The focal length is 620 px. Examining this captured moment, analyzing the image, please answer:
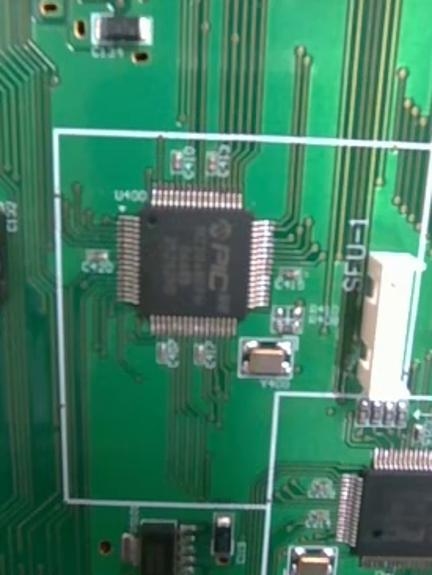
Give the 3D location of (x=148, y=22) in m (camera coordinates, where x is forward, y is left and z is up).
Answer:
(0.051, 0.006, 0.022)

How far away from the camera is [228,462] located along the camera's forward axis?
0.199 ft

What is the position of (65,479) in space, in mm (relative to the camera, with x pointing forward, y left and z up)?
(61, 15, -19)

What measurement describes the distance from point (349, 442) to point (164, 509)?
0.78 inches

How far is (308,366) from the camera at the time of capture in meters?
0.058

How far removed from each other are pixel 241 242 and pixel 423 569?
0.132ft

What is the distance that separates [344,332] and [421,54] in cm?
2.5

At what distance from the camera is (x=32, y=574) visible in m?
0.064

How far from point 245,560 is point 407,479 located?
1.9cm

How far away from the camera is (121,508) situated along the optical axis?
0.062 metres

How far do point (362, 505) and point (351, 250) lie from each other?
2.6 centimetres

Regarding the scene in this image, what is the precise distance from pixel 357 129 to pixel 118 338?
28mm

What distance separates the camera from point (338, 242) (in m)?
0.056

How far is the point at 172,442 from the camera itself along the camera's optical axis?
0.197 feet

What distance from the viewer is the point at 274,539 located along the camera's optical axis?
0.063m

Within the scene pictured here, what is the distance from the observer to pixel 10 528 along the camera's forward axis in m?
0.062

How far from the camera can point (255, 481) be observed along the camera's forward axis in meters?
0.061

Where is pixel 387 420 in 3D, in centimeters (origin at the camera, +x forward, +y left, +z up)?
(5.9, -1.7, -1.3)
